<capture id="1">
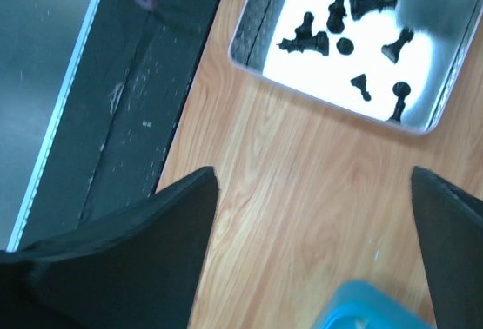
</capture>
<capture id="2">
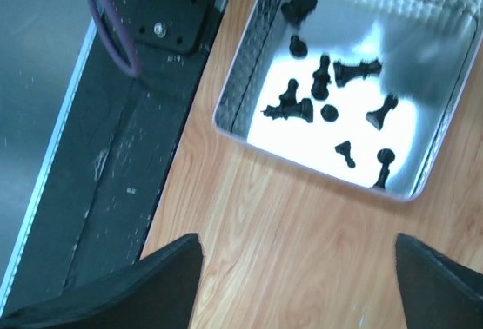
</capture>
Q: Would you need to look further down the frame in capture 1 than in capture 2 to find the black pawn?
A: no
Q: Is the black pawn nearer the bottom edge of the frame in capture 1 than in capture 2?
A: no
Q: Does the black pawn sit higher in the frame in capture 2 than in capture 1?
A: no
